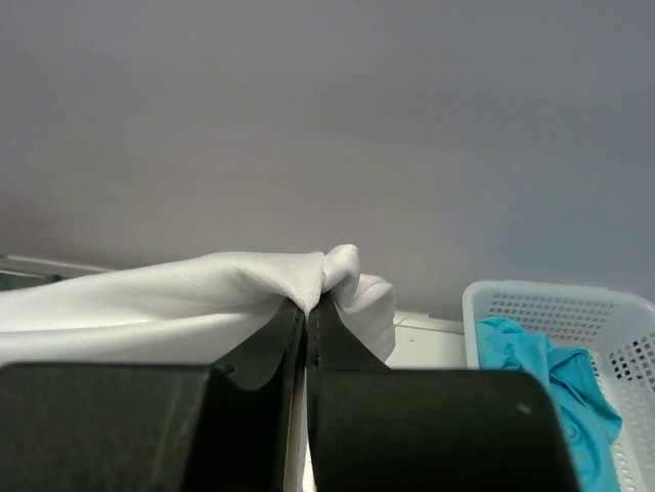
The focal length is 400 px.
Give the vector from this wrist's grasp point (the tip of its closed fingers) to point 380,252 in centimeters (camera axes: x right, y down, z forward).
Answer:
(7.9, -1.6, 41.0)

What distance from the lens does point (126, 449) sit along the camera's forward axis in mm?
30

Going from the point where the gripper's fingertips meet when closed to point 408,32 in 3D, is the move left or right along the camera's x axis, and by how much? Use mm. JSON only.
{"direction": "right", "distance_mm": 75}

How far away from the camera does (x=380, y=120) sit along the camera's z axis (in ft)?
1.323

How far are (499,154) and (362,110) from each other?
0.148 m

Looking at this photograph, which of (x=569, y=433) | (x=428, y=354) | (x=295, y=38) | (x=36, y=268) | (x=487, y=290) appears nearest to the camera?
(x=295, y=38)

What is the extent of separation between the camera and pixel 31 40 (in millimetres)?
398

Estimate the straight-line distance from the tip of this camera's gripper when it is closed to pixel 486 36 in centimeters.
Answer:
29.8

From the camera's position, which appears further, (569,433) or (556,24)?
(569,433)

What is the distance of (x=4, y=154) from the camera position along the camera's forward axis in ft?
1.740

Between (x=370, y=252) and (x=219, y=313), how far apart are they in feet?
1.387

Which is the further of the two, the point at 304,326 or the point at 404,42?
the point at 404,42

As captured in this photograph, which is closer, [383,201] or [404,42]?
[404,42]

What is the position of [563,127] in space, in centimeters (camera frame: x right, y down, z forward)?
(22.4, -11.8, 37.7)

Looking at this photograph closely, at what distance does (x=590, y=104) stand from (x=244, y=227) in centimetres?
42.1

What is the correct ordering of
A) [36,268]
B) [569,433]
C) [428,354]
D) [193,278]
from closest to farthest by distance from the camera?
[193,278] < [569,433] < [428,354] < [36,268]

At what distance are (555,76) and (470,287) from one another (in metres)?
0.285

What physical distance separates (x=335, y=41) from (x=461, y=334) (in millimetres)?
460

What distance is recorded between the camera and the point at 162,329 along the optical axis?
15.3 centimetres

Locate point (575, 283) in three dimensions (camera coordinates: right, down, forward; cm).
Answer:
(34.0, 4.3, 54.4)

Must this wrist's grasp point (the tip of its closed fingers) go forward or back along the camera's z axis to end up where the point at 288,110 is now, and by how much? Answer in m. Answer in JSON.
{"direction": "forward", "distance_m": 0.262}

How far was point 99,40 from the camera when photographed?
15.22 inches

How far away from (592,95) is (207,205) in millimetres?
447

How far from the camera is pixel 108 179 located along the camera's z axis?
535 millimetres

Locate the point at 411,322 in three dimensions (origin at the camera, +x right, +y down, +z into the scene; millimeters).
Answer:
(133, 111, 637)

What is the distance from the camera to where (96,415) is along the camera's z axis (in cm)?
3.1

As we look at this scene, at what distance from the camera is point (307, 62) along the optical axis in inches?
14.55
